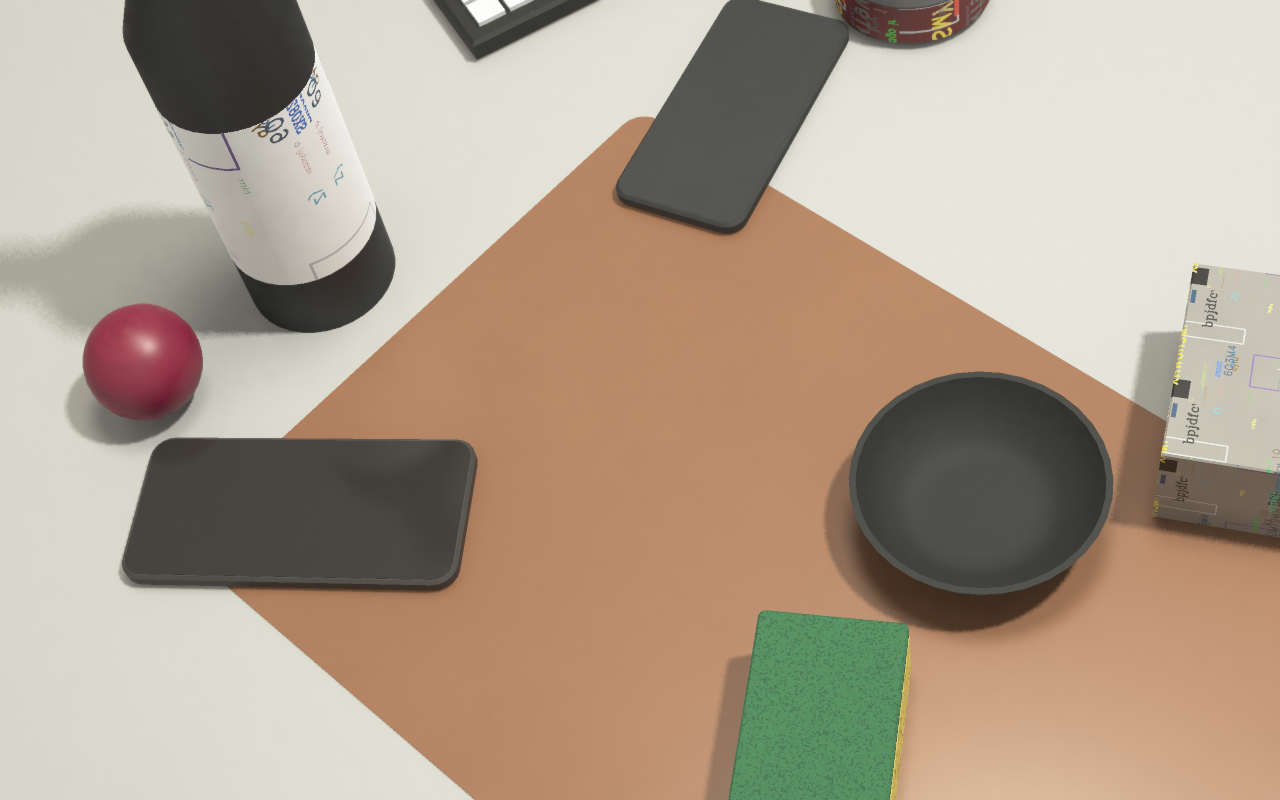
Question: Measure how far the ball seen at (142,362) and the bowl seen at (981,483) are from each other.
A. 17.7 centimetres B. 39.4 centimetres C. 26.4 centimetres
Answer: B

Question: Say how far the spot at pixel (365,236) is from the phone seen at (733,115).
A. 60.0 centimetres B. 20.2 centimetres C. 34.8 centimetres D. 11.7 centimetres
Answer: B

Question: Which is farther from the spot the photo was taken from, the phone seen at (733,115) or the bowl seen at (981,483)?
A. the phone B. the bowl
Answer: A

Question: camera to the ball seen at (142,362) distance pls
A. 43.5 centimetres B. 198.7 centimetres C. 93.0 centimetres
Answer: C

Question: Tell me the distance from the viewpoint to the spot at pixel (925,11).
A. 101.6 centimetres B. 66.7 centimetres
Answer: A

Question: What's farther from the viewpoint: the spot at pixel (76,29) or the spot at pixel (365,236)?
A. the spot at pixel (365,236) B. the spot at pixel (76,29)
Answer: B

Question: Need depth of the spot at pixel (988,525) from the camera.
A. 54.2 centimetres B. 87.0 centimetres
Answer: B

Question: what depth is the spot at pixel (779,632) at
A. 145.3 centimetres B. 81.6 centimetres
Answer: B

